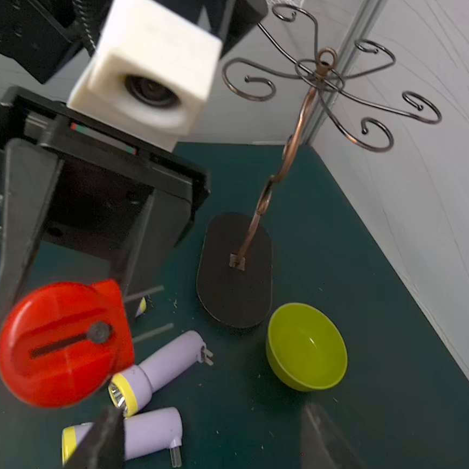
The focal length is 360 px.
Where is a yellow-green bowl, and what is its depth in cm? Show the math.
Location: (304, 339)
Endpoints: (266, 347), (345, 347)
Span in pixels = 345 - 266 = 79 px
Real span ≈ 11.3 cm
Depth = focal length × real span / span in pixels = 360 × 11.3 / 79 = 51.5 cm
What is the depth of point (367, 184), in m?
0.790
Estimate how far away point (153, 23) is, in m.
0.100
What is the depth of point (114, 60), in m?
0.097
